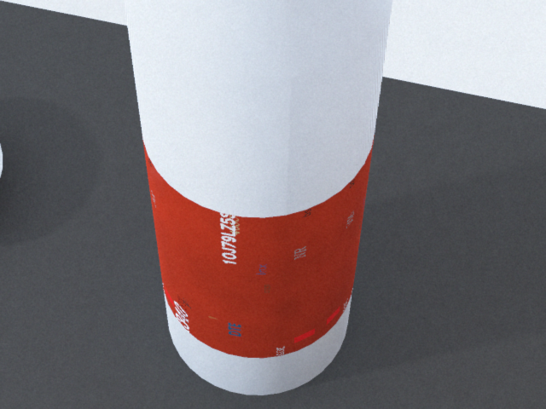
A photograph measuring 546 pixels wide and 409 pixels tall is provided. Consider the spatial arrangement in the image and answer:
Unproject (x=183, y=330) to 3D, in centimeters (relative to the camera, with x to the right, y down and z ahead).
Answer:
(-4.0, 5.6, 52.8)

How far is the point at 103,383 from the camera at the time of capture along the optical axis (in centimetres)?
55.3

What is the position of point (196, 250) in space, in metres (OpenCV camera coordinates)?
(-0.029, 0.018, 0.453)

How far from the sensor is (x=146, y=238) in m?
0.60

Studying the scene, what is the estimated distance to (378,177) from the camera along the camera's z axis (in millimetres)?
619

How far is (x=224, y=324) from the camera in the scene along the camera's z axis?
1.625ft

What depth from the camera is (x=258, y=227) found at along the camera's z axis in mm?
427

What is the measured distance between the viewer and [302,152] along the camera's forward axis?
39.2 cm

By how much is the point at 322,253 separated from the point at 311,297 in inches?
1.30

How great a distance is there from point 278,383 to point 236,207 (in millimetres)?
151

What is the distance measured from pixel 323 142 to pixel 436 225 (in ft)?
0.73

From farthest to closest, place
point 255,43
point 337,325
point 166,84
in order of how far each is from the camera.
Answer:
point 337,325, point 166,84, point 255,43

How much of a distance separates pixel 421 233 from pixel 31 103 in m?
0.22

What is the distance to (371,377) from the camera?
1.826 ft

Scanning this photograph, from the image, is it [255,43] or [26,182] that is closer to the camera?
[255,43]

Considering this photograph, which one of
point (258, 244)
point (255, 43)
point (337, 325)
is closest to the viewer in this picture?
point (255, 43)

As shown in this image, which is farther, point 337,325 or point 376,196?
point 376,196

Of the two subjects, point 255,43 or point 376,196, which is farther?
point 376,196

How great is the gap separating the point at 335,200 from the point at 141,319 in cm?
17.5

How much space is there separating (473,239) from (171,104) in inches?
10.23

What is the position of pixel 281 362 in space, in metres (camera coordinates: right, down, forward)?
(0.004, 0.070, 0.525)

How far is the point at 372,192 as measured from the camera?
24.19 inches

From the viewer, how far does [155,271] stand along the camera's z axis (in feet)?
1.93
